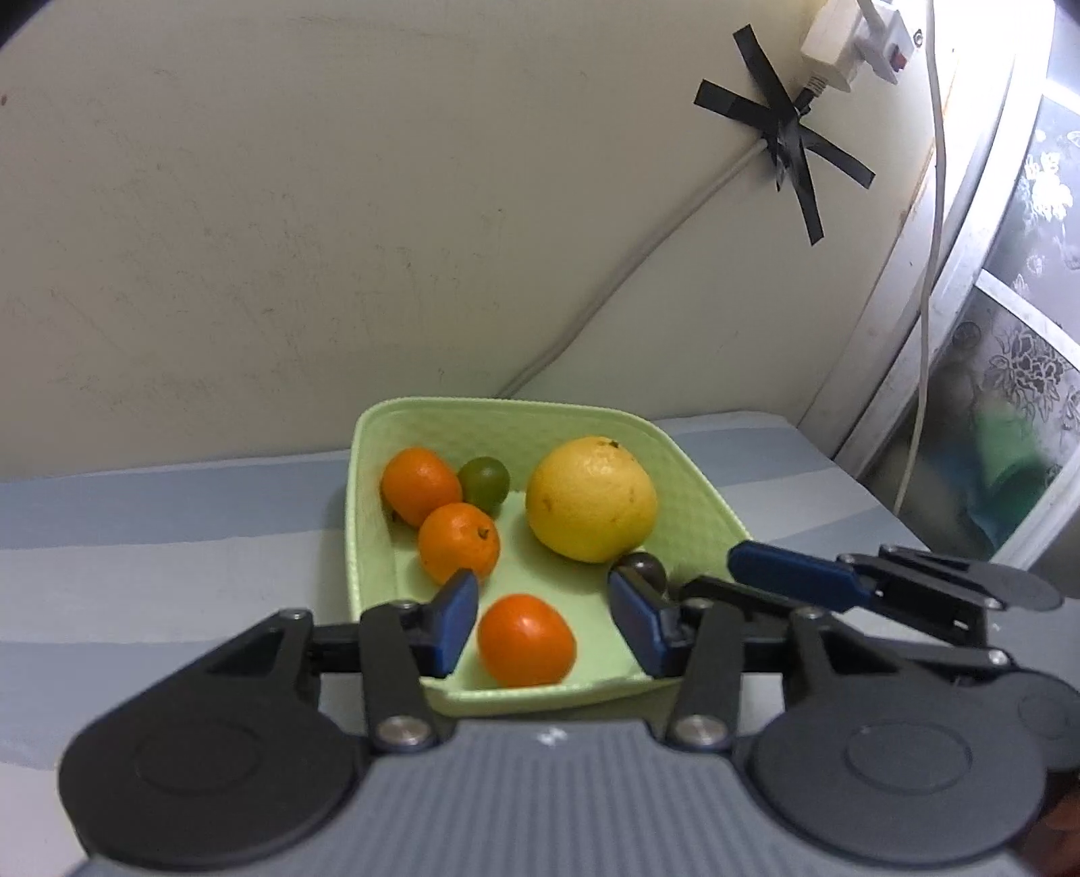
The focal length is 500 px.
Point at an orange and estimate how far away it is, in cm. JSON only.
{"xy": [527, 639], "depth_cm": 17.1}
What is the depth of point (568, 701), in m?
0.149
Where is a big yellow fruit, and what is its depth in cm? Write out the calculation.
Pixel: (591, 498)
Endpoints: (547, 454), (631, 550)
Size in pixels = √((631 − 547)² + (550 − 454)²) = 128 px
Actual size ≈ 6.3 cm
Distance = focal length × actual size ÷ size in pixels = 500 × 6.3 ÷ 128 = 24.6 cm
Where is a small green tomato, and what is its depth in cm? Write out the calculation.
Pixel: (483, 482)
Endpoints: (460, 469), (507, 494)
Size in pixels = √((507 − 460)² + (494 − 469)²) = 53 px
Actual size ≈ 2.9 cm
Distance = focal length × actual size ÷ size in pixels = 500 × 2.9 ÷ 53 = 27.4 cm
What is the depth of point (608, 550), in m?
0.240
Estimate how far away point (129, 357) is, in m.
0.194
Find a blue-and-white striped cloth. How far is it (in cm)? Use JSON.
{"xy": [169, 540], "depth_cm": 20.0}
